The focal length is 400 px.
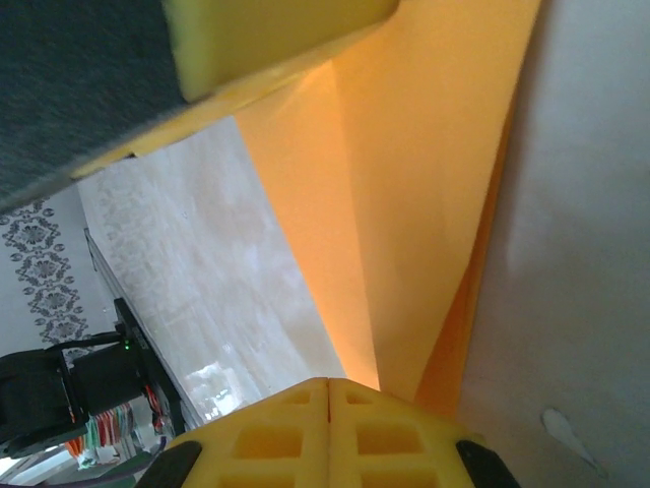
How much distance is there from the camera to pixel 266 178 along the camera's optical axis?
12.4 centimetres

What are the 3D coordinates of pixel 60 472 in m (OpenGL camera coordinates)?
(-0.710, -0.600, -1.060)

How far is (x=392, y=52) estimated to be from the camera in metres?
0.073

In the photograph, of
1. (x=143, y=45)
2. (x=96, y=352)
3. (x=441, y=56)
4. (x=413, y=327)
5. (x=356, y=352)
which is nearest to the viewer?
(x=143, y=45)

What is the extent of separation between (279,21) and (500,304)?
57 millimetres

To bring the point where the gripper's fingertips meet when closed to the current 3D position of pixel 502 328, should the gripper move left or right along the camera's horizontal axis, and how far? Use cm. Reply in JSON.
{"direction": "right", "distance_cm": 3.1}

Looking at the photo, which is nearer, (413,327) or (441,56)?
(441,56)

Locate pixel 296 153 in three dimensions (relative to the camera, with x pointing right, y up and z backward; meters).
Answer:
(-0.008, 0.026, -0.107)

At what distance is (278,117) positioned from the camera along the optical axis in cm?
10.9

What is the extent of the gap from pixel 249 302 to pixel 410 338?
0.088m

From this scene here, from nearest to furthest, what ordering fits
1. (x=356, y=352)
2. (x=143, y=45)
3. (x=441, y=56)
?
(x=143, y=45), (x=441, y=56), (x=356, y=352)

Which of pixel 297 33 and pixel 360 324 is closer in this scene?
pixel 297 33

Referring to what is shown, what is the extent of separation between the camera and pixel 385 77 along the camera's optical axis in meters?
0.076

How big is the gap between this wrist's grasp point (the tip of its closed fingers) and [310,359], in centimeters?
4.1

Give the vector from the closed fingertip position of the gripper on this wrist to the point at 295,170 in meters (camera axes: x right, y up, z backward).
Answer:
(-0.009, 0.057, -0.017)

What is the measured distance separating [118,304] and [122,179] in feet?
0.774

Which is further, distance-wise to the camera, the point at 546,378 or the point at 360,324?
the point at 360,324

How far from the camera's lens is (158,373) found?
37.9 cm

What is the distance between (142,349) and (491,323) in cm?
41.4

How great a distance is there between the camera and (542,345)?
6.6 centimetres

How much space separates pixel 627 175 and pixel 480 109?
0.023 meters

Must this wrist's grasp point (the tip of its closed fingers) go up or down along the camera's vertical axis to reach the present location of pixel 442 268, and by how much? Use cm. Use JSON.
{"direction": "up", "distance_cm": 3.1}

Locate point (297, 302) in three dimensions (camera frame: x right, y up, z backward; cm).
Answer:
(-0.9, -1.8, -13.0)

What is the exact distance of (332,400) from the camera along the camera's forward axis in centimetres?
7.9

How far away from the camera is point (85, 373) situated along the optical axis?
15.08 inches

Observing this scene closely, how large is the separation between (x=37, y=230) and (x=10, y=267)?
0.068m

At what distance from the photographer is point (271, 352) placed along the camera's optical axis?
158 mm
